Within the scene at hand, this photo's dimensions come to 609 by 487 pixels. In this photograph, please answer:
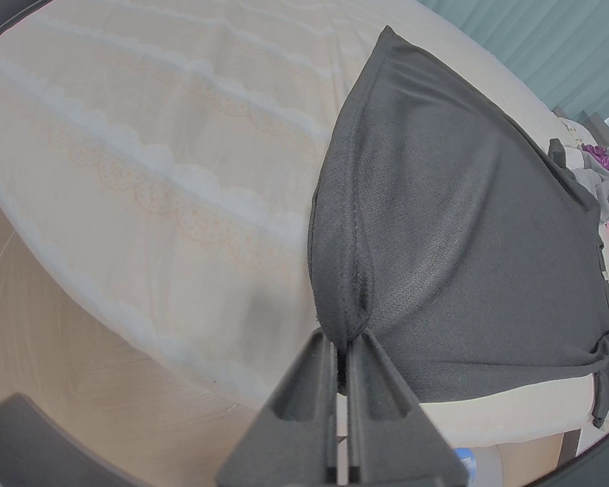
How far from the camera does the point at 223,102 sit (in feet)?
0.445

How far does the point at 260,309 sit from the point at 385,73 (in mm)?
250

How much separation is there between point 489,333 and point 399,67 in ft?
0.947

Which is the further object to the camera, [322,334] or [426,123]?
[426,123]

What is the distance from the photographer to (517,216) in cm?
18.1

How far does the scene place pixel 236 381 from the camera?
0.103m

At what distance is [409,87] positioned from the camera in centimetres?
20.0

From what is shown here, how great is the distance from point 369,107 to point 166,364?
0.219m

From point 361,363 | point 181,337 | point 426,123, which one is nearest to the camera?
point 361,363

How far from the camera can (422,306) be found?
0.421ft

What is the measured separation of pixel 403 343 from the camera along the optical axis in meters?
0.122

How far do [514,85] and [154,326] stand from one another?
1.089 meters

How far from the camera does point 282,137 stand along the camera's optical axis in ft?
0.454

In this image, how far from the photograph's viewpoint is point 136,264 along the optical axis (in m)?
0.098

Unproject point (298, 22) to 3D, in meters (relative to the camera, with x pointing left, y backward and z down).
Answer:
(0.018, -0.203, -0.256)

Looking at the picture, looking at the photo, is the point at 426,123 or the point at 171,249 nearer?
the point at 171,249

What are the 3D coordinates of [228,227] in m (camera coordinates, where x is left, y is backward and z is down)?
(0.037, -0.113, -0.007)

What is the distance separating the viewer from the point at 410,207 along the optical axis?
5.79 inches

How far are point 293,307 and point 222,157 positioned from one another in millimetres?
87

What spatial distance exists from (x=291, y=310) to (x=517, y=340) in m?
0.192

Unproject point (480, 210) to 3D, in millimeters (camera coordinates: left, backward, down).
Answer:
(-151, -165, -26)

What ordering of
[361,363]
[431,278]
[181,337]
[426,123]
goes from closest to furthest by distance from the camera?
[361,363]
[181,337]
[431,278]
[426,123]

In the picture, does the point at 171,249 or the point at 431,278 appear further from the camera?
the point at 431,278
